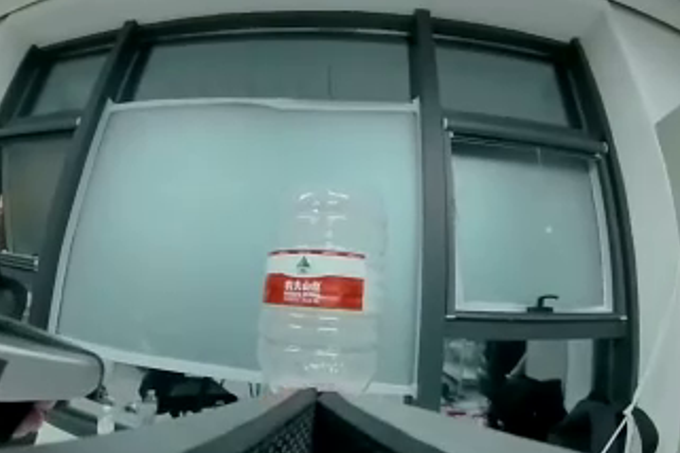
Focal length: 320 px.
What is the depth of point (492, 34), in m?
1.397
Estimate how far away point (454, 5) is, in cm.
132.0
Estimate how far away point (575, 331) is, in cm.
102.3
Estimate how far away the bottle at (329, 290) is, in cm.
57.4
